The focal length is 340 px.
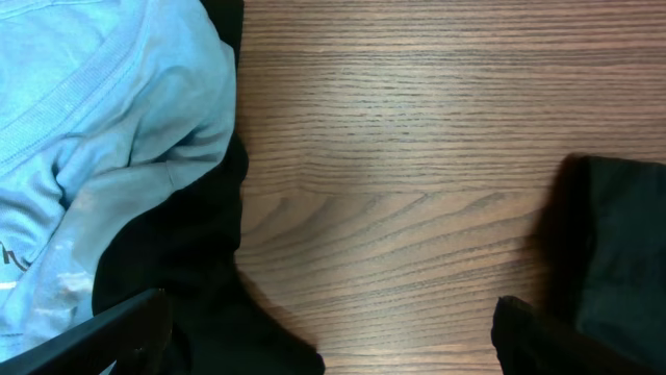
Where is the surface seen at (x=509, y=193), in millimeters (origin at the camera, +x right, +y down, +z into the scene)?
(119, 3, 230)

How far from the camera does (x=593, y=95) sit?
21.7 cm

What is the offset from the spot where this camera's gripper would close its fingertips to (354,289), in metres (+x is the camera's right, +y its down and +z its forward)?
(0.015, 0.038, 0.145)

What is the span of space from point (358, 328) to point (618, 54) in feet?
0.824

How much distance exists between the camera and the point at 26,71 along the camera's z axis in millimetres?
182

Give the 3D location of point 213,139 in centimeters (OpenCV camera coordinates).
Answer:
(-6.6, -2.7, 18.6)

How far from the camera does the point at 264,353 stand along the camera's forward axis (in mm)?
224

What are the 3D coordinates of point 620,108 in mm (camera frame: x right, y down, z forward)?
(189, -52, 220)

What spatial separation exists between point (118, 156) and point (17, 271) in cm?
9.7

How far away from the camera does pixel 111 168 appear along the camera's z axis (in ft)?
0.586

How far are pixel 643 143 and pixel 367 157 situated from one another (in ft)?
0.618

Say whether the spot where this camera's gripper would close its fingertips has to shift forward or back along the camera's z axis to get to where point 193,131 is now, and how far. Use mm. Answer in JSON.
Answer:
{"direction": "forward", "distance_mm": 89}

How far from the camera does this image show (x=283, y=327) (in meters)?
0.244

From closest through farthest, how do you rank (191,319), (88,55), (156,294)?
(156,294)
(88,55)
(191,319)

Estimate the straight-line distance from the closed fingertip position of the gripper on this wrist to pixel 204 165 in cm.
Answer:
12.4

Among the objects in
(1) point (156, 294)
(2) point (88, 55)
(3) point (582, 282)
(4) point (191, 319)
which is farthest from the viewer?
(3) point (582, 282)

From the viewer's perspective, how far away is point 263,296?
0.238 meters

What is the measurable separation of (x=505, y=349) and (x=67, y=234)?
0.219m

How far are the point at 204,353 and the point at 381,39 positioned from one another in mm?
232

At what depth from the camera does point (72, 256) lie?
7.47 inches

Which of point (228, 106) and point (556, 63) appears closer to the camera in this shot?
point (228, 106)

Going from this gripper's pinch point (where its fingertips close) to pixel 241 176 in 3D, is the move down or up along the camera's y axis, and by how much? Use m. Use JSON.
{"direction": "up", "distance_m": 0.041}

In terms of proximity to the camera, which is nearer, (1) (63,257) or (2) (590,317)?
(1) (63,257)

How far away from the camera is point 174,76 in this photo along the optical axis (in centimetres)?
17.6

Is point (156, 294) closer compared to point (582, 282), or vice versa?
point (156, 294)

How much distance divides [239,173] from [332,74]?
0.083 meters

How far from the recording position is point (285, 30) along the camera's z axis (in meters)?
0.200
